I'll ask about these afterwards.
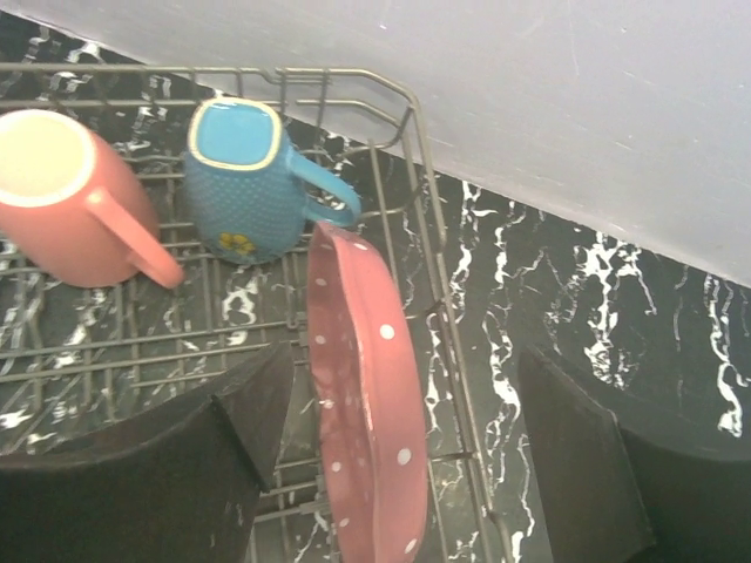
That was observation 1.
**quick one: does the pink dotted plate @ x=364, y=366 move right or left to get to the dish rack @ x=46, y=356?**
Left

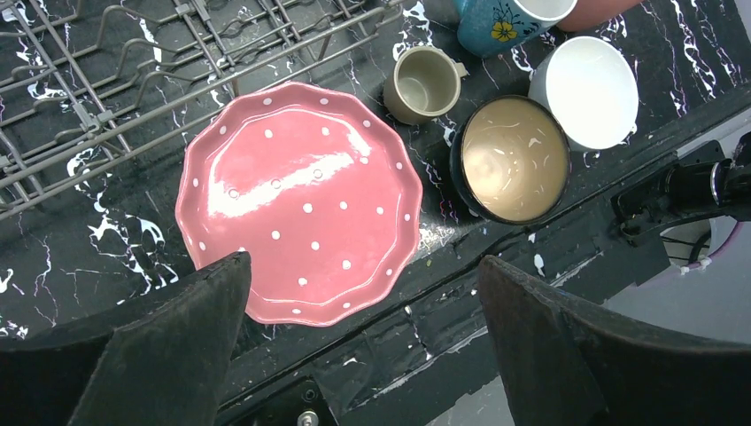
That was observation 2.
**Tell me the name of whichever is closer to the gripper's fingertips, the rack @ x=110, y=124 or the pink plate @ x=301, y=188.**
The pink plate

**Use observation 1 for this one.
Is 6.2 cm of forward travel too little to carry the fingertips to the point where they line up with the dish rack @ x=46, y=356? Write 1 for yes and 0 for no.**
1

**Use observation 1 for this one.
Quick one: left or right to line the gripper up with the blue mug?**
Left

